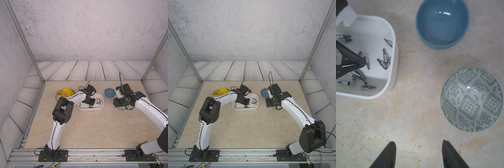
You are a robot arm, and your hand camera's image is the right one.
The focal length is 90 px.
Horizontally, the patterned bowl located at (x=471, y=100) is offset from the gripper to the right.
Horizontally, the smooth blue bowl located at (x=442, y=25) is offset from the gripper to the right.
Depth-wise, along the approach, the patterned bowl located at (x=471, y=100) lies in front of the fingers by 12.8 centimeters.
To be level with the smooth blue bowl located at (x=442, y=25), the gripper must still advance 22.3 centimeters.
